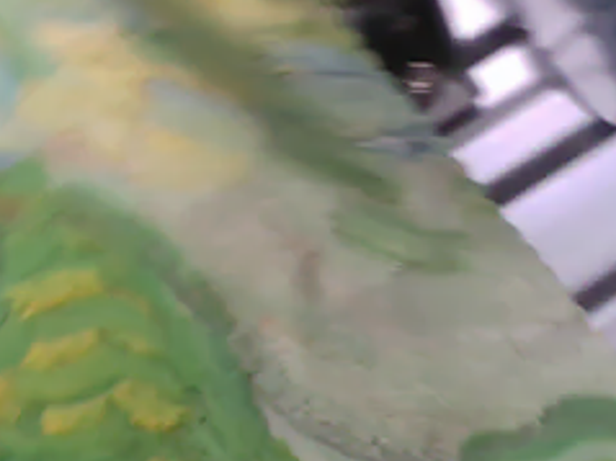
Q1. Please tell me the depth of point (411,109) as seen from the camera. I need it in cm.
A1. Around 34.1cm

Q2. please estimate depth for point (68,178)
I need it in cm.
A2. Around 32.7cm

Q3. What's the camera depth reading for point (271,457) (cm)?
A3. Around 31.6cm

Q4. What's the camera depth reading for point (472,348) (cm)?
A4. Around 32.8cm

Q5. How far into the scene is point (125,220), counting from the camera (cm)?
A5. Around 32.6cm

